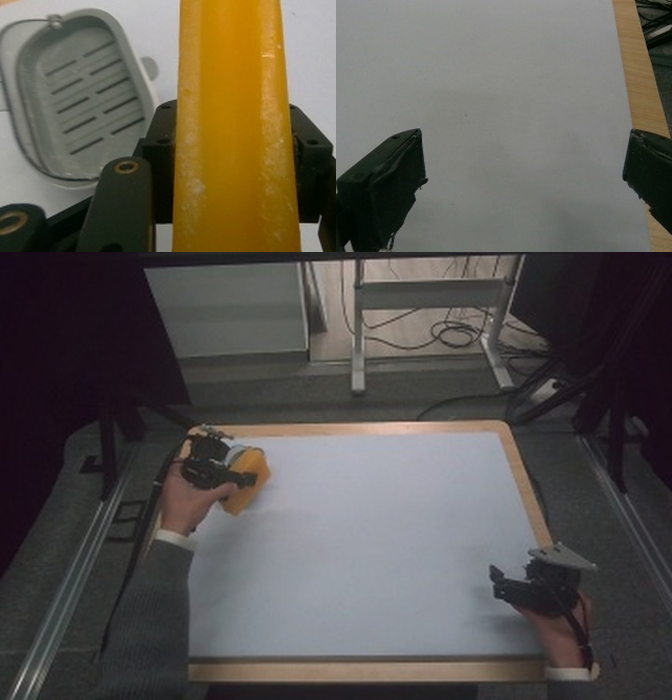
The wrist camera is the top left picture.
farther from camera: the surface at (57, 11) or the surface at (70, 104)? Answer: the surface at (57, 11)
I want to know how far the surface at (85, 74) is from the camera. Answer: approx. 8.6 inches
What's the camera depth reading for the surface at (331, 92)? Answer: approx. 9.6 inches
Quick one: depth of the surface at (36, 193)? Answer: approx. 8.8 inches
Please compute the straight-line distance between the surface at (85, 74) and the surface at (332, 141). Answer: approx. 8.2 inches
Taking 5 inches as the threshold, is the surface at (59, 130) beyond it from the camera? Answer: yep
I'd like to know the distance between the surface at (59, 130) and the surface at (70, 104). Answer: approx. 0.8 inches
